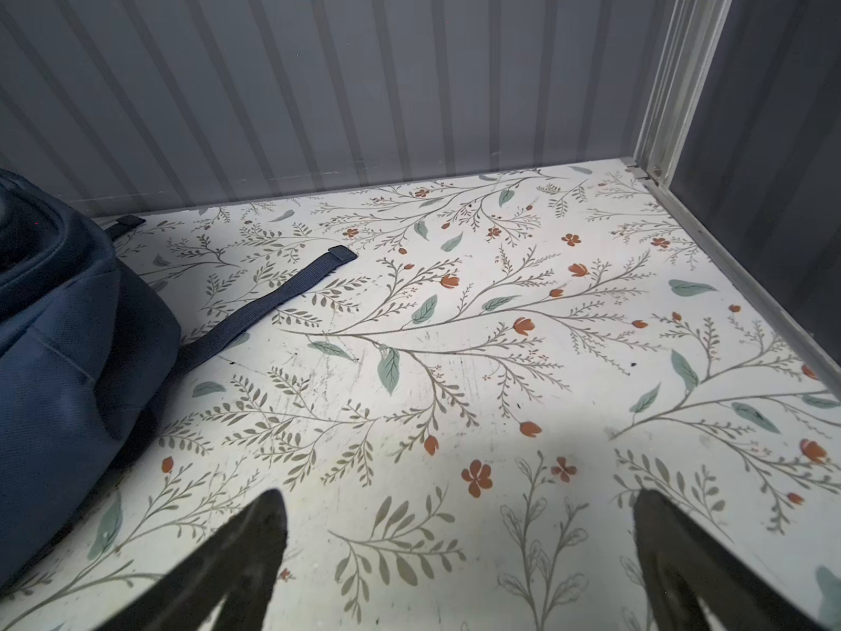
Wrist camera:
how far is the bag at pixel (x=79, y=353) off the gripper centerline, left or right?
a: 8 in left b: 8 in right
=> a: 8 in left
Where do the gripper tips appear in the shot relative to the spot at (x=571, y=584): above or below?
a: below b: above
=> b: above
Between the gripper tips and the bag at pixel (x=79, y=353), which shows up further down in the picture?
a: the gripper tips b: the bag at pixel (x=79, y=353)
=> a: the gripper tips
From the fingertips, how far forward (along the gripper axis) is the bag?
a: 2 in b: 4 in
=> b: 4 in
